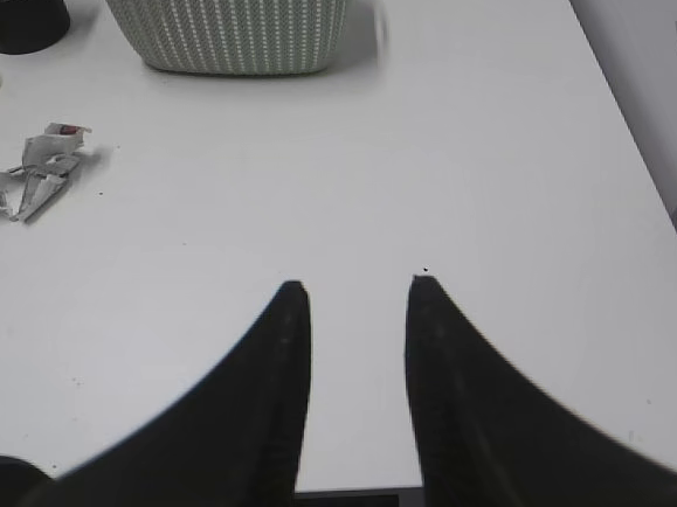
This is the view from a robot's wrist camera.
- The basket at (230,12) should sit in the middle of the final image. Adding canvas is not allowed, only trimming: which side, left or right?
= right
- Were the waste paper at (36,168) exchanged with an item placed at the very middle of the picture, in which direction, left or right, would the waste paper at (36,168) be carried?
= right
- If an object at the centre and the waste paper at (36,168) were listed from left to right, would the waste paper at (36,168) be listed before or after the centre object?
= before
